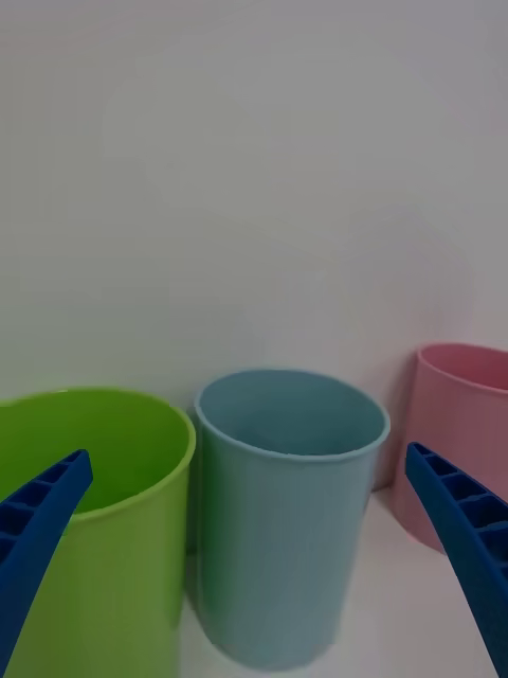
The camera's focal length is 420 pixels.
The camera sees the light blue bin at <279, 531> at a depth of 312 mm.
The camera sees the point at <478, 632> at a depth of 412 mm.
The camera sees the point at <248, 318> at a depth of 422 mm.
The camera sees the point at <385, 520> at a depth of 553 mm.
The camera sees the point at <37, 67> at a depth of 287 mm.
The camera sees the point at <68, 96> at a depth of 300 mm.
